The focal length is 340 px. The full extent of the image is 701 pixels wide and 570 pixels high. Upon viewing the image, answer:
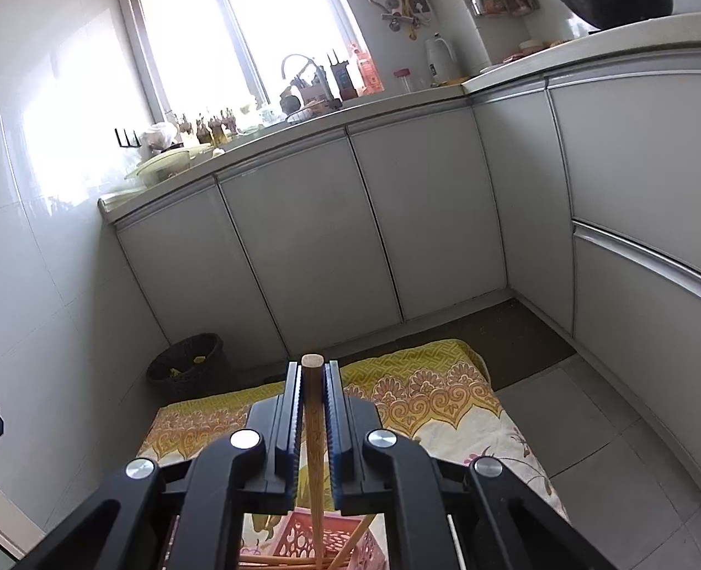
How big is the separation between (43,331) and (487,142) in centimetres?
127.9

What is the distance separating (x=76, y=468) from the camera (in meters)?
0.480

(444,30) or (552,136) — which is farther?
(444,30)

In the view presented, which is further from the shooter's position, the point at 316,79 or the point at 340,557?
the point at 316,79

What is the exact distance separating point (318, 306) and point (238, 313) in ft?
0.855

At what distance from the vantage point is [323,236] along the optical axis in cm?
99.6

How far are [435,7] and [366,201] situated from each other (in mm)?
1088

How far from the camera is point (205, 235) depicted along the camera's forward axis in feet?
3.123

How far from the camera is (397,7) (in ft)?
3.684

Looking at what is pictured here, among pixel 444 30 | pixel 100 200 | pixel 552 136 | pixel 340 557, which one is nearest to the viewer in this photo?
pixel 340 557

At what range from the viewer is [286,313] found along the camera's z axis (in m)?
1.070

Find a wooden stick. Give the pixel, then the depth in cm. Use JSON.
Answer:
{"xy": [314, 422], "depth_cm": 11.9}

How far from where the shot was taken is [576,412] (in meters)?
0.651

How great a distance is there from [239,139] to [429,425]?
139.1cm

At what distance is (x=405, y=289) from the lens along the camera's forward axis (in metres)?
1.086

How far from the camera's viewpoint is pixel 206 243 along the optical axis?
961 mm

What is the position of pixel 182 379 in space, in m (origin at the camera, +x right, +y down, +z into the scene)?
(-0.428, 0.244, 0.777)

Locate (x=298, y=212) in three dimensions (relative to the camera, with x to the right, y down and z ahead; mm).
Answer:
(-147, -210, 962)
